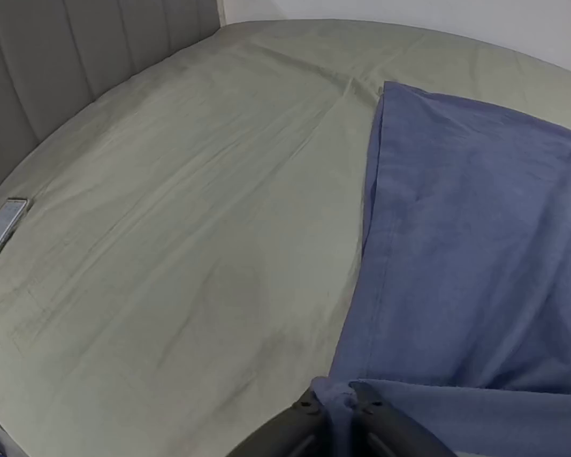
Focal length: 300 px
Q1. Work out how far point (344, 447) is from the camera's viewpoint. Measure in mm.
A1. 77 millimetres

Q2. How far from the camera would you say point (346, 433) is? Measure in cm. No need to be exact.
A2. 8 centimetres

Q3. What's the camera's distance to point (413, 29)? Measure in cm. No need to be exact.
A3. 76 centimetres

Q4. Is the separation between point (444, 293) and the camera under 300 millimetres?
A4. yes

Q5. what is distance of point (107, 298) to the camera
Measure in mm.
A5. 210 millimetres

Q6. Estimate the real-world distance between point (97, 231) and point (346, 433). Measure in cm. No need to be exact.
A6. 28 centimetres

